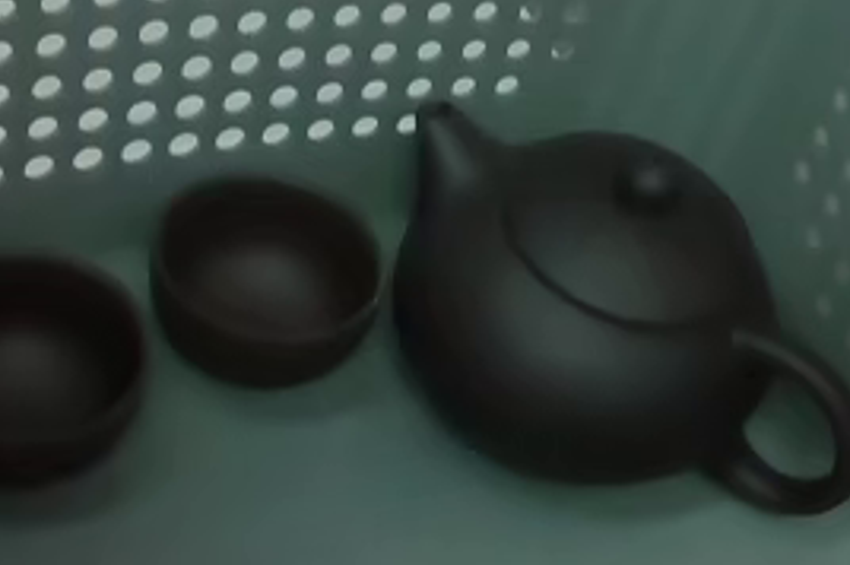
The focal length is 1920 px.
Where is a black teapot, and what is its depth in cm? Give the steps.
Position in the image: (578, 290)
Opposite edges: (615, 479), (666, 153)
Span in pixels = √((666 − 615)² + (479 − 153)²) = 330 px
True span ≈ 7.1 cm
Distance from the camera = focal length × true span ÷ span in pixels = 1920 × 7.1 ÷ 330 = 41.3 cm
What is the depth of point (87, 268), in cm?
38.9
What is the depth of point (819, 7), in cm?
41.2
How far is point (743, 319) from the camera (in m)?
0.397
